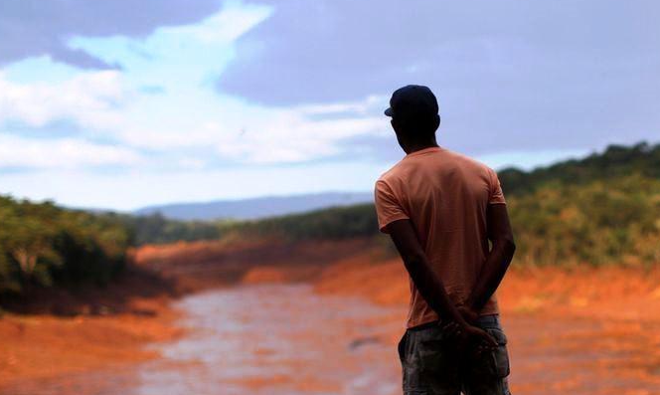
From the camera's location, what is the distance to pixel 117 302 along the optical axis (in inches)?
1270

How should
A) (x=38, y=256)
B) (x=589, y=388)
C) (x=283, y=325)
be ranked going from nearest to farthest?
(x=589, y=388) < (x=38, y=256) < (x=283, y=325)

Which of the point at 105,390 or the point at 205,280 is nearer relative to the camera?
the point at 105,390

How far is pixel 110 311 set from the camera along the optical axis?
29.4 metres

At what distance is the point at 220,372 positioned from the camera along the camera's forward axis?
19648 mm

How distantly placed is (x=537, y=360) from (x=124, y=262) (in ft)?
88.5

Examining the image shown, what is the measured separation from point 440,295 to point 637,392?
11.8m

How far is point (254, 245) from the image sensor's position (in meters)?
72.2

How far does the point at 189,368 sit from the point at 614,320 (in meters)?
11.3

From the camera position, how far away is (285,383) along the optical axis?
17845 millimetres

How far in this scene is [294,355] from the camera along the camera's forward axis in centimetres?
2224

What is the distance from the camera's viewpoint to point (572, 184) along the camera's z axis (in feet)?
130

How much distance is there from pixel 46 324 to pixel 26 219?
190 inches

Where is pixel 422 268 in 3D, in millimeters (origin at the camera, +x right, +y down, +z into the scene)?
(334, 253, 3251)

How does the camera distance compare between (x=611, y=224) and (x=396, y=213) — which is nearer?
(x=396, y=213)

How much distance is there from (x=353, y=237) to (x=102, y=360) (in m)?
40.5

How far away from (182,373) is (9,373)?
3.36 metres

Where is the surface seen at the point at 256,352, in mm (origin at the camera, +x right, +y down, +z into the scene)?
(-1838, 3930, 23189)

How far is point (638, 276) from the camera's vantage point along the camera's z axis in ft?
89.1

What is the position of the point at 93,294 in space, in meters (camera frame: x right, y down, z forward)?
(-7.67, 3.18, 30.63)

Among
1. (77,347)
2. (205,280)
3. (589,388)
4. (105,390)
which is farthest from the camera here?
(205,280)

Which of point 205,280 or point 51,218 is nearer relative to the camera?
point 51,218

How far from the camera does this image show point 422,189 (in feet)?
11.2
